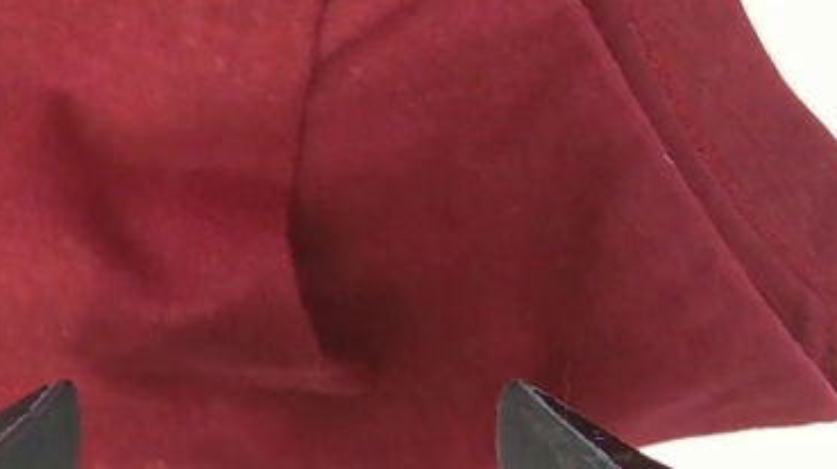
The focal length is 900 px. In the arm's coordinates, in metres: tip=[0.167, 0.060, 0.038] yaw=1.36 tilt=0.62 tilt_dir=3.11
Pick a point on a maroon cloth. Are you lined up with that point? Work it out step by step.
Maroon cloth: pixel (289, 96)
Going straight down, the gripper lands at: (303, 363)
Error right in the image ~ -0.003 m
Error up in the image ~ 0.051 m
Image right, in the arm's axes = (cos(yaw), sin(yaw)) = (cos(1.36), sin(1.36)) = (0.209, 0.978)
Image up, in the arm's axes = (-sin(yaw), cos(yaw)) = (-0.978, 0.209)
Move = error right * image right + error up * image up = -0.003 * (0.209, 0.978) + 0.051 * (-0.978, 0.209) = (-0.051, 0.008) m
Goal = tip + move = (0.167, 0.060) + (-0.051, 0.008) = (0.116, 0.068) m
Length of the move = sqrt((-0.051)**2 + 0.008**2) = 0.052 m
Lined up (within 0.02 m)? 0.052 >= 0.02, so no
